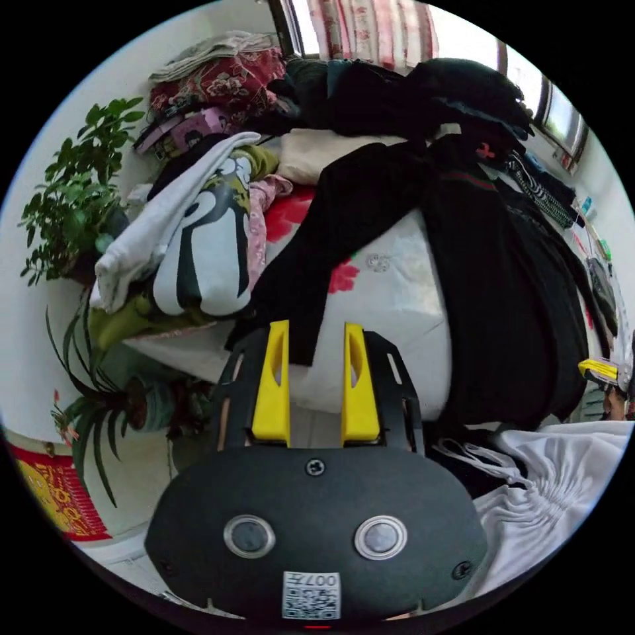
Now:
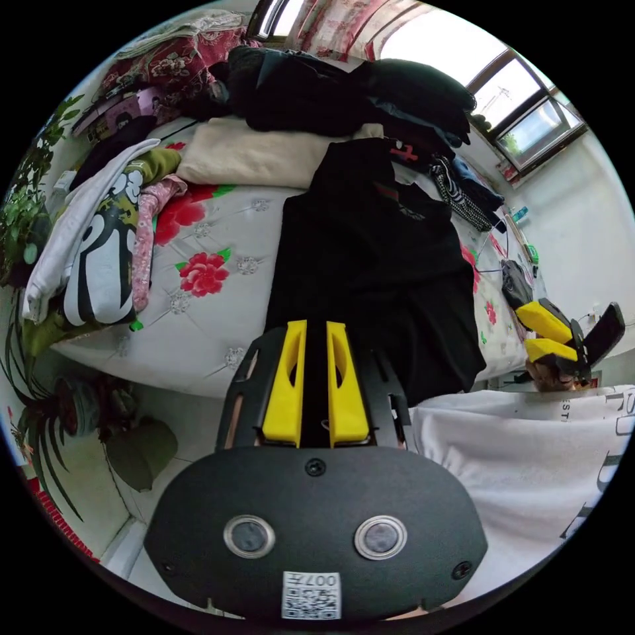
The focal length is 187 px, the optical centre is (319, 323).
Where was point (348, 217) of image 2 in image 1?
[466, 215]
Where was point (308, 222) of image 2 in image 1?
[429, 220]
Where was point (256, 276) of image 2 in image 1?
[390, 273]
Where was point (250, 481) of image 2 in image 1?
on the gripper
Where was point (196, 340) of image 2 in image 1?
[325, 344]
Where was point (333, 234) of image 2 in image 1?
[455, 232]
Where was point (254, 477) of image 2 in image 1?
on the gripper
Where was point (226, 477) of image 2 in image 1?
on the gripper
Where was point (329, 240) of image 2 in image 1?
[453, 238]
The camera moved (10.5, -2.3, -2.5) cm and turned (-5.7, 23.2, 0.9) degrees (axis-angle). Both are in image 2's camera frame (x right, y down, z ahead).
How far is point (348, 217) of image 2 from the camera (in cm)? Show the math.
In image 1: (466, 215)
Lens distortion: too large to triangulate
Depth by eye ≈ 36.8 cm
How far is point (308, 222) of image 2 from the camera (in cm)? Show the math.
In image 1: (429, 220)
Lens distortion: too large to triangulate
Depth by eye ≈ 36.1 cm
